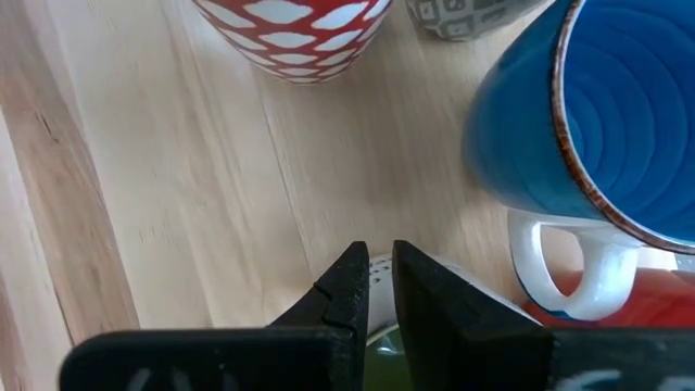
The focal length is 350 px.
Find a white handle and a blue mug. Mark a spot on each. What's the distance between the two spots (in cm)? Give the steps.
White handle: at (597, 299), depth ≈ 11.7 cm
Blue mug: at (580, 189), depth ≈ 9.0 cm
Gap in the image plane ≈ 4.3 cm
Depth gap = 11.7 - 9.0 = 2.7 cm
Total distance = sqrt(gap in the image plane^2 + depth gap^2) = sqrt(4.3^2 + 2.7^2) = 5.1 cm
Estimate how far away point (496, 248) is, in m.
0.19
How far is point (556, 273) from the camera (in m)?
0.20
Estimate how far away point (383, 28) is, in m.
0.19
